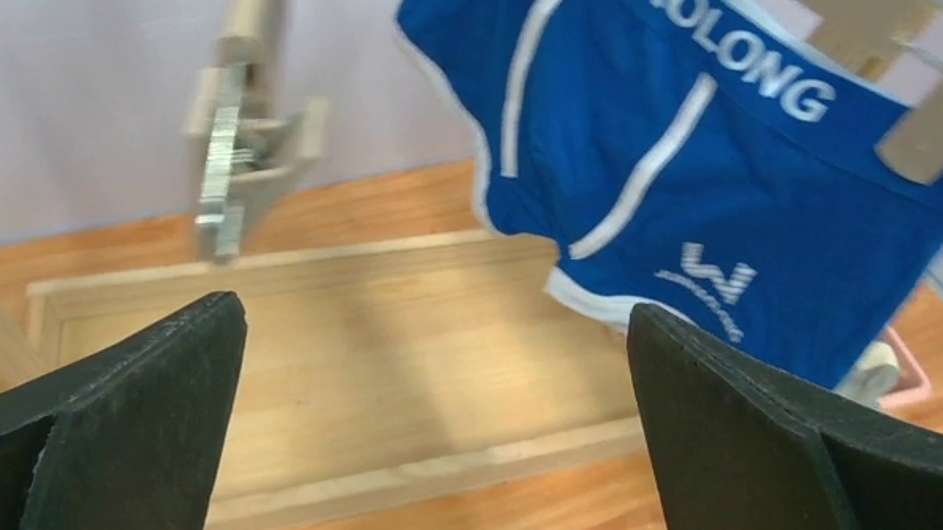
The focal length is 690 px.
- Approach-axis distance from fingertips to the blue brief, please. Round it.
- 0.16m
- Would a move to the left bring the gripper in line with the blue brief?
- no
